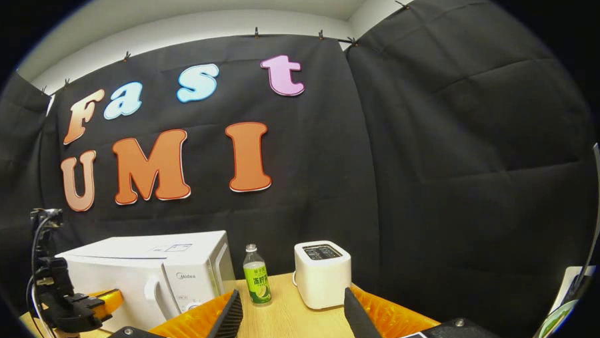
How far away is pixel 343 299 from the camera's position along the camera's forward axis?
1.389ft

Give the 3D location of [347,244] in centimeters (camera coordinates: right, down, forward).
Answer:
(20.5, 35.7, 84.1)

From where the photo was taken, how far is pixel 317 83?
0.956 m

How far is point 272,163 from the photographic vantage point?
826mm

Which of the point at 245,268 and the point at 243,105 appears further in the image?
the point at 243,105

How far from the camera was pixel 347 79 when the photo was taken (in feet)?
3.291

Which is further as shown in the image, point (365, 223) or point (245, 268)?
point (365, 223)

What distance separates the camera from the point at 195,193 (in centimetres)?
73.3

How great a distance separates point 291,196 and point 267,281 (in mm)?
396

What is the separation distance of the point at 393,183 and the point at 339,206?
0.872ft

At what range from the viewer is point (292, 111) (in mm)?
894

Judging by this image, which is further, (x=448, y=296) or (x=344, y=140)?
(x=344, y=140)

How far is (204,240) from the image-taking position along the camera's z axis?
1.435 feet

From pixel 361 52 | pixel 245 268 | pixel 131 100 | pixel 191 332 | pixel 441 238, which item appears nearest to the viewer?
pixel 191 332

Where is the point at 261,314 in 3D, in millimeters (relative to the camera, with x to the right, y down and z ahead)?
(-97, 418, 418)

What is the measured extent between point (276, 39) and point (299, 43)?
0.411 feet

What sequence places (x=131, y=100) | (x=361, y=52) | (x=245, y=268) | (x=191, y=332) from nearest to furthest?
(x=191, y=332)
(x=245, y=268)
(x=131, y=100)
(x=361, y=52)

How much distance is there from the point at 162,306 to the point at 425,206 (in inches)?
33.82

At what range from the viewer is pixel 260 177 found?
0.803 metres

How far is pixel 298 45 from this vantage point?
99.1cm

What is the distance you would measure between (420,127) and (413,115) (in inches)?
2.70

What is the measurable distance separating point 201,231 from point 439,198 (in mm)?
901

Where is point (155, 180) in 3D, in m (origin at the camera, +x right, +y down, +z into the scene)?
(-0.571, 0.033, 0.703)
